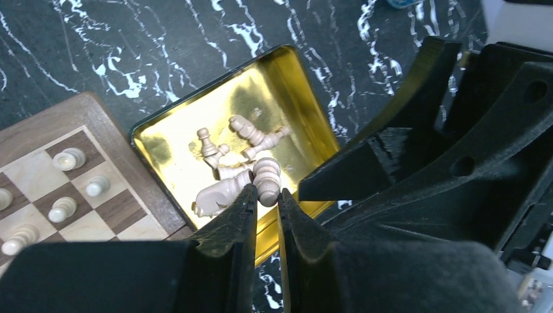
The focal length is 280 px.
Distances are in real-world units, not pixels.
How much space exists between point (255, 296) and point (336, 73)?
0.954 feet

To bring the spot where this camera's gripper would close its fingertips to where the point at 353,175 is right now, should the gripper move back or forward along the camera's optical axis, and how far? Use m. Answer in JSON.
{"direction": "forward", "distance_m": 0.032}

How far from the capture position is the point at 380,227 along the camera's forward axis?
0.135 meters

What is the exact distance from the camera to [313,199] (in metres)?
0.188

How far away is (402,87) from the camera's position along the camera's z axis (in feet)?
0.553

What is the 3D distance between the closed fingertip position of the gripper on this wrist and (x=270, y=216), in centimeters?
18.6

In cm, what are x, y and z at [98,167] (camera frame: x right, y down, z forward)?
(-14.4, 0.7, 23.4)

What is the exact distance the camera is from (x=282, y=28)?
0.313 m

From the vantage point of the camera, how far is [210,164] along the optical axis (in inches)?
11.14

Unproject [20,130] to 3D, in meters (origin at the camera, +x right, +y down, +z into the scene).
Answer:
(-0.189, -0.022, 0.210)

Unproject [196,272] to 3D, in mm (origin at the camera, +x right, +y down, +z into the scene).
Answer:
(-11, 17, 43)

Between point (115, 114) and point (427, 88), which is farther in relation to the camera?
point (115, 114)

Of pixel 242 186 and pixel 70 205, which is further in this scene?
pixel 70 205

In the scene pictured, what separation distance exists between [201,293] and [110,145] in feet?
0.750

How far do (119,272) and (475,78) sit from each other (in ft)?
0.560

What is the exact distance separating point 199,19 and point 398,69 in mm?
273

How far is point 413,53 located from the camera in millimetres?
399

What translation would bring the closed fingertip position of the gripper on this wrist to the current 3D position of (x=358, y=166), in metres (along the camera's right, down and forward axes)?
(0.058, -0.013, 0.029)

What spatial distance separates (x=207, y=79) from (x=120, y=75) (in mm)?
79

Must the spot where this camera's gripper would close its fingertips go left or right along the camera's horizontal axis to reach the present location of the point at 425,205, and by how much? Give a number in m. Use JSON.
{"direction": "right", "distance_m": 0.073}

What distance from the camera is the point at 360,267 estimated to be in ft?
0.104

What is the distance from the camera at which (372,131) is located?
0.561 feet

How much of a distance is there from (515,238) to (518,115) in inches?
2.54

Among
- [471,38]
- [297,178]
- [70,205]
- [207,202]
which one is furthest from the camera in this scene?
[471,38]

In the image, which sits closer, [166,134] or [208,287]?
[208,287]

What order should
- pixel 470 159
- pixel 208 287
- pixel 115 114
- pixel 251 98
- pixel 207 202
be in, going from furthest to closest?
pixel 251 98
pixel 115 114
pixel 207 202
pixel 470 159
pixel 208 287

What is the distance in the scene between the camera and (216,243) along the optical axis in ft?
0.247
